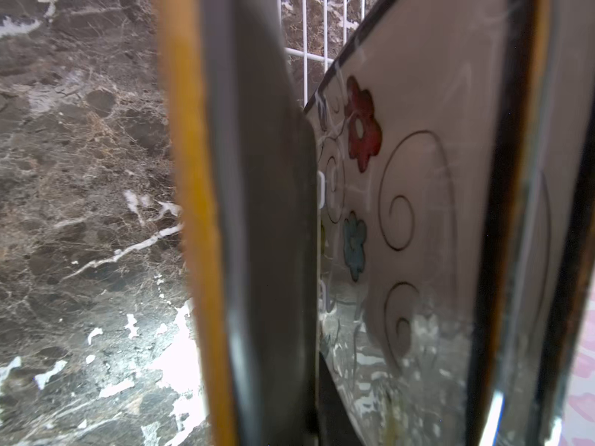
Q: Please tell me the depth of point <84, 29> as seen from the camera. I need it in millimetres. Answer in JSON.
A: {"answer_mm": 163}
Q: Is the camera closer to point <127, 130> than to point <402, 16>? Answer in JSON.
A: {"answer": false}
Q: Tell me the distance between the camera and point <37, 401>. I need it in millimetres. Answer in JSON.
A: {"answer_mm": 176}
